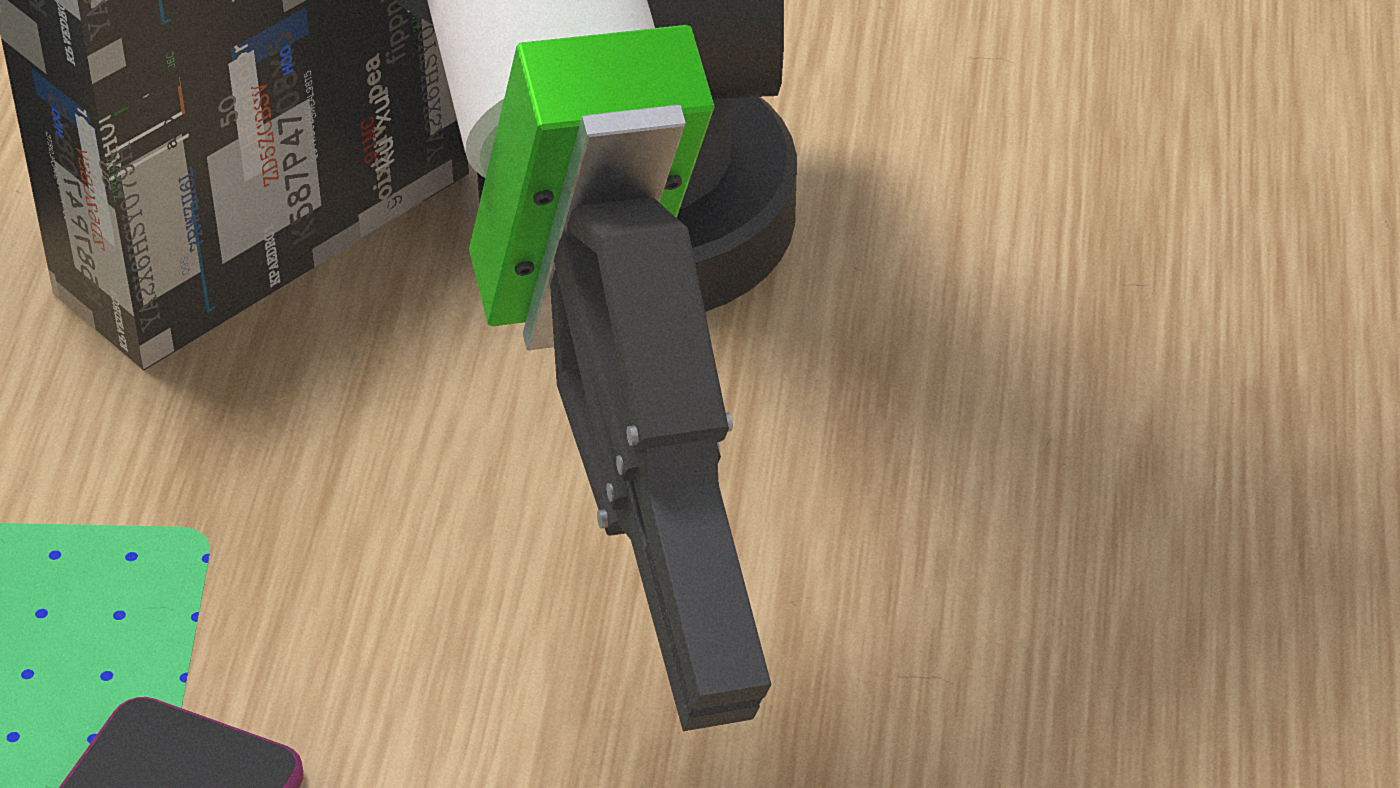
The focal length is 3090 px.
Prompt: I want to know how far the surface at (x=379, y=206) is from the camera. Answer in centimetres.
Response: 120

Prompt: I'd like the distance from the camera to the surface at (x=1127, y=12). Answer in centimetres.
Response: 131

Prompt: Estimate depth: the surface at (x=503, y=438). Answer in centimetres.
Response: 113

